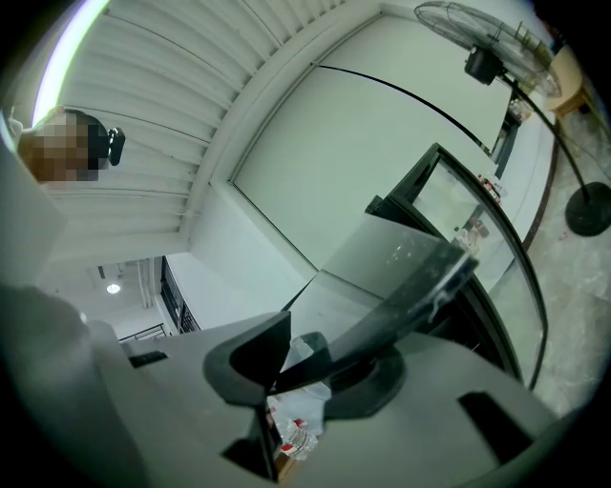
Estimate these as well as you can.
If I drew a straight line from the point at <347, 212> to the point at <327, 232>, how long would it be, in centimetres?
21.7 cm.
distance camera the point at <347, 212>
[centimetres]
105.4 cm.
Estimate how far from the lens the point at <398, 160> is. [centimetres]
85.3 cm.
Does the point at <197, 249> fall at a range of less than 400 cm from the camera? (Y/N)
Y.
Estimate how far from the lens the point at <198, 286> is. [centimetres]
184.3 cm.
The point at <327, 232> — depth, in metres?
1.135 m.
